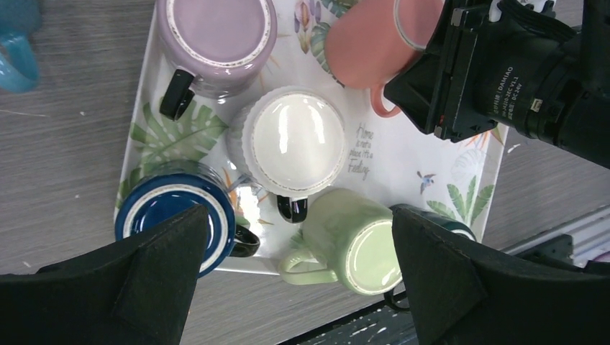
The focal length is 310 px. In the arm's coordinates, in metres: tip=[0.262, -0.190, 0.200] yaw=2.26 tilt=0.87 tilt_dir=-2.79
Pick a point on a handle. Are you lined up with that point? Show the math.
Handle: pixel (178, 96)
Spot straight below the gripper: (236, 181)
Gap right in the image ≈ -0.054 m
Gap up in the image ≈ 0.070 m
Image right, in the arm's axes = (cos(yaw), sin(yaw)) = (cos(2.26), sin(2.26)) = (-0.636, 0.772)
Image up, in the arm's axes = (-sin(yaw), cos(yaw)) = (-0.772, -0.636)
Move = gap right × image right + gap up × image up = -0.054 × (-0.636, 0.772) + 0.070 × (-0.772, -0.636) = (-0.020, -0.086) m
Goal = tip + move = (0.262, -0.190) + (-0.020, -0.086) = (0.242, -0.276) m
Distance to move = √((-0.020)² + (-0.086)²) = 0.088 m
Lined up (within 0.02 m)? 0.088 ≥ 0.02, so no
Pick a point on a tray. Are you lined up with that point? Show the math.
Tray: pixel (429, 172)
Spot straight below the gripper: (236, 181)
Gap right in the image ≈ 0.244 m
Gap up in the image ≈ 0.004 m
Image right, in the arm's axes = (cos(yaw), sin(yaw)) = (cos(2.26), sin(2.26)) = (-0.636, 0.772)
Image up, in the arm's axes = (-sin(yaw), cos(yaw)) = (-0.772, -0.636)
Move = gap right × image right + gap up × image up = 0.244 × (-0.636, 0.772) + 0.004 × (-0.772, -0.636) = (-0.158, 0.186) m
Goal = tip + move = (0.262, -0.190) + (-0.158, 0.186) = (0.104, -0.004) m
Distance to move = √((-0.158)² + 0.186²) = 0.244 m
Lined up (within 0.02 m)? 0.244 ≥ 0.02, so no
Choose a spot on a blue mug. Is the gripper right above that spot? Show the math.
Blue mug: pixel (21, 79)
Spot straight below the gripper: (236, 181)
Gap right in the image ≈ -0.142 m
Gap up in the image ≈ 0.073 m
Image right, in the arm's axes = (cos(yaw), sin(yaw)) = (cos(2.26), sin(2.26)) = (-0.636, 0.772)
Image up, in the arm's axes = (-sin(yaw), cos(yaw)) = (-0.772, -0.636)
Move = gap right × image right + gap up × image up = -0.142 × (-0.636, 0.772) + 0.073 × (-0.772, -0.636) = (0.034, -0.156) m
Goal = tip + move = (0.262, -0.190) + (0.034, -0.156) = (0.296, -0.346) m
Distance to move = √(0.034² + (-0.156)²) = 0.160 m
Lined up (within 0.02 m)? 0.160 ≥ 0.02, so no
